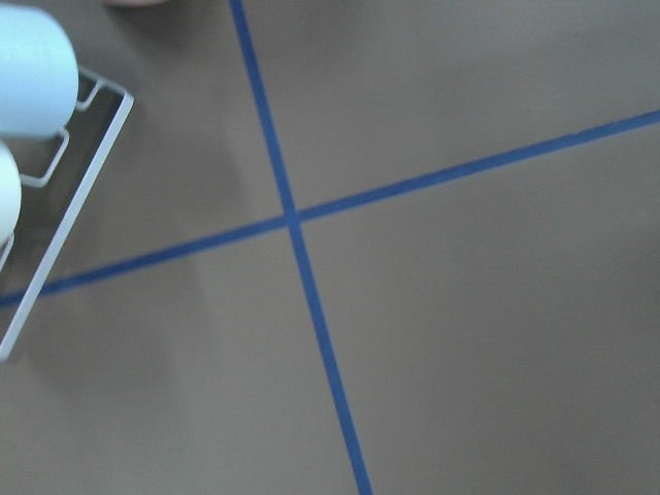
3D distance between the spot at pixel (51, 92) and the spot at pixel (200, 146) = 12 centimetres
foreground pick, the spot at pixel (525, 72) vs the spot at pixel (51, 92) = the spot at pixel (51, 92)
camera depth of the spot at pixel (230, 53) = 39 centimetres
